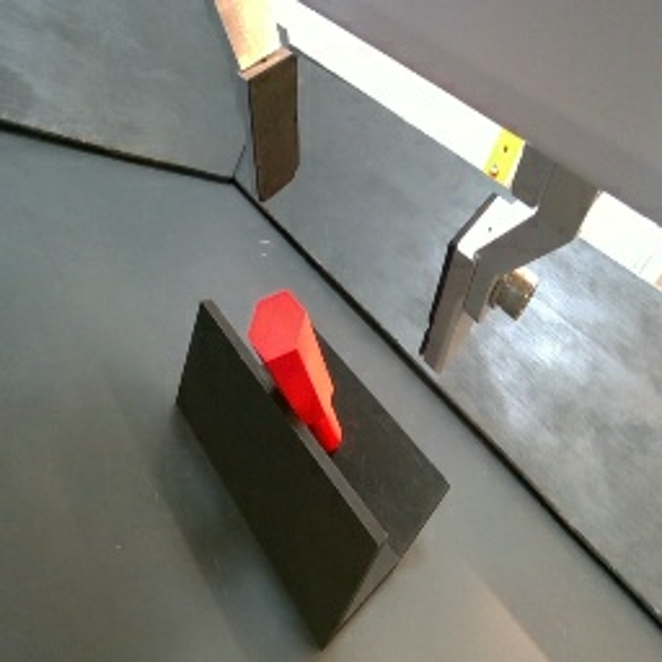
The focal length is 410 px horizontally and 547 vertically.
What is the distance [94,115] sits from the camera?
15.35 inches

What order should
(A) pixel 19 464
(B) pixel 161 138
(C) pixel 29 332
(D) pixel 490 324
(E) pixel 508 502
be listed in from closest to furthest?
1. (A) pixel 19 464
2. (C) pixel 29 332
3. (E) pixel 508 502
4. (D) pixel 490 324
5. (B) pixel 161 138

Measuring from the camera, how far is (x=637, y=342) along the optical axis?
354 mm

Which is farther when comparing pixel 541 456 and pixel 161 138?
pixel 161 138

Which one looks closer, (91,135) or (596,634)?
(596,634)

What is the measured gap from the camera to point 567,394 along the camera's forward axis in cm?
34.6

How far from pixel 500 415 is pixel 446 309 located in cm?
27.2

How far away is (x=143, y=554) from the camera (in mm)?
154

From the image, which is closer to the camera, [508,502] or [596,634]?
[596,634]

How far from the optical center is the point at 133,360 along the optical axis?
0.734ft

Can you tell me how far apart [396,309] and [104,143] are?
315 millimetres

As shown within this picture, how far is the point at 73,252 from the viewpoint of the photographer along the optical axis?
0.267 meters

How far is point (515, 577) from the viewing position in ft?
0.807

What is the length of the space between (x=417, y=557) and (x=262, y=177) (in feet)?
0.554

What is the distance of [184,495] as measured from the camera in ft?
0.593

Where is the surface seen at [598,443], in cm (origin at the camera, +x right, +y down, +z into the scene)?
(22.4, 6.7, 32.6)

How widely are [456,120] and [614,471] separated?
0.372 meters

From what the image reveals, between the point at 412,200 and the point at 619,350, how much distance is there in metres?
0.230

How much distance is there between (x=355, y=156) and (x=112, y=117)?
0.272 metres

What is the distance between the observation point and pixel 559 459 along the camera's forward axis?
1.073ft

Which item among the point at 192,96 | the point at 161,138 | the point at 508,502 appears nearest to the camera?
the point at 508,502

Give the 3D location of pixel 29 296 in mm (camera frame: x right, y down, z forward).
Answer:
(-161, -16, 221)

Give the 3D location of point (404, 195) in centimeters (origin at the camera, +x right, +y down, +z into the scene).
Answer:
(9.4, -12.0, 46.6)
